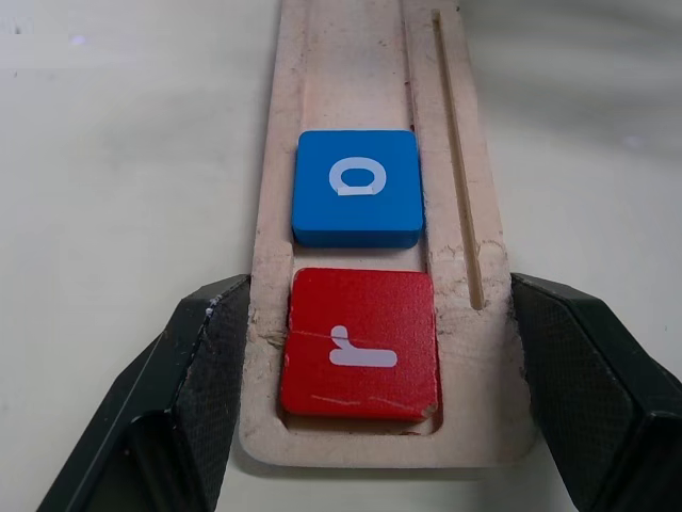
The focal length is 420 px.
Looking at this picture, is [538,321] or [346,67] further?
[346,67]

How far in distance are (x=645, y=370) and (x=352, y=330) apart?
0.051 m

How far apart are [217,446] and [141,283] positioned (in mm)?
47

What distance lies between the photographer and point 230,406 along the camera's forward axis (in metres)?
0.081

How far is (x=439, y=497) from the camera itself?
79 millimetres

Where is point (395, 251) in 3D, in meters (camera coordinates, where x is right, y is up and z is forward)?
(0.014, 0.002, 0.105)

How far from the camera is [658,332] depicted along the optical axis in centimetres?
9.2

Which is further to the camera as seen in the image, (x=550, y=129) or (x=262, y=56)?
(x=262, y=56)

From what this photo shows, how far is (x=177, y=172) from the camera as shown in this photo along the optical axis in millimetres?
119

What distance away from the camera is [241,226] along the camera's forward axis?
0.361ft

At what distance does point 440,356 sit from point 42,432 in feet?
0.272

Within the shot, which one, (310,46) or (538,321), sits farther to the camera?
(310,46)

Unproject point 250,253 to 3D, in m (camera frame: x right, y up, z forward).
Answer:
(-0.023, 0.001, 0.106)

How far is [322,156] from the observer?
109 millimetres

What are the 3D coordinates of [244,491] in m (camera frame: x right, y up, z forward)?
(-0.018, -0.045, 0.079)

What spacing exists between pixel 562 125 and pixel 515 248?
1.72 inches

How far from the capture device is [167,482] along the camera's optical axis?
6.3 cm

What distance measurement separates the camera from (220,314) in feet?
0.262

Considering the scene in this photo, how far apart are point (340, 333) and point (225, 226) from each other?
0.044 m

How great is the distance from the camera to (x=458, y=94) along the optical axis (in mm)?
120

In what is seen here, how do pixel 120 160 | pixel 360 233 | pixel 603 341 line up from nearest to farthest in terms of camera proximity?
1. pixel 603 341
2. pixel 360 233
3. pixel 120 160

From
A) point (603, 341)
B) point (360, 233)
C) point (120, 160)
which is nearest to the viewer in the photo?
point (603, 341)

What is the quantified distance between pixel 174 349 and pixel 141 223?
0.055 meters
